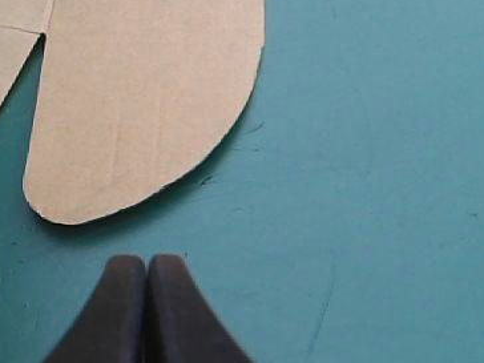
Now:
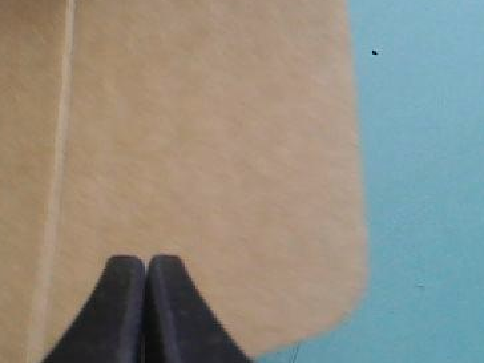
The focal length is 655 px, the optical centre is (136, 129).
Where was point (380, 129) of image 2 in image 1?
[424, 36]
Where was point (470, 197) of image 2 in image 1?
out of view
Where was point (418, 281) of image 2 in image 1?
[472, 209]
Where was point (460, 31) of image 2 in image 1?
out of view
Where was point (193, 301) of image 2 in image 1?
on the gripper
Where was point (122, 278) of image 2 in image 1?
on the gripper
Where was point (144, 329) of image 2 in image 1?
on the gripper
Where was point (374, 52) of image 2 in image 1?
out of view
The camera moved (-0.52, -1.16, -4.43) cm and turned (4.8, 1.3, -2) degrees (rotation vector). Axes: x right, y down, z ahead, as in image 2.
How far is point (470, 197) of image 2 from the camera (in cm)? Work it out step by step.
In image 1: out of view, so can't triangulate
Depth ~ 31.8 cm
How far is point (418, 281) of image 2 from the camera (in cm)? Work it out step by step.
In image 1: (472, 209)
Lens distortion: small
Without the rotation = (472, 209) rotated by (-4.8, -1.3, 2) degrees = (454, 276)
Parallax in x = 454 - 418 = 36 px
Pixels from centre = 454 - 136 = 318 px
Depth = (focal length * move right - pixels from centre * move ahead) / parallax = (655 * (-0.52) - 318 * (-4.43)) / 36 = (-340.6 - (-1408.74)) / 36 = 1068.14 / 36 = 29.7 cm
